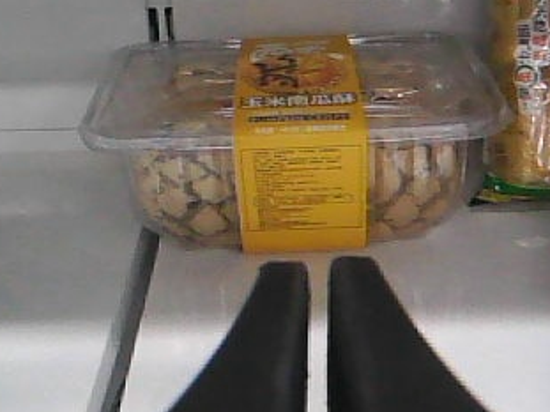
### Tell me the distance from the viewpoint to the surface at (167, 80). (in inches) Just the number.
21.2

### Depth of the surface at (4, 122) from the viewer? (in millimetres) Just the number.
641

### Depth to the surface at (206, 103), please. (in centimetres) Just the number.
50.4

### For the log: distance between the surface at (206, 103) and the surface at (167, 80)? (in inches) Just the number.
1.9

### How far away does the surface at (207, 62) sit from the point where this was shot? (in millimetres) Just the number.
556

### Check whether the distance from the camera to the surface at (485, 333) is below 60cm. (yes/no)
Yes

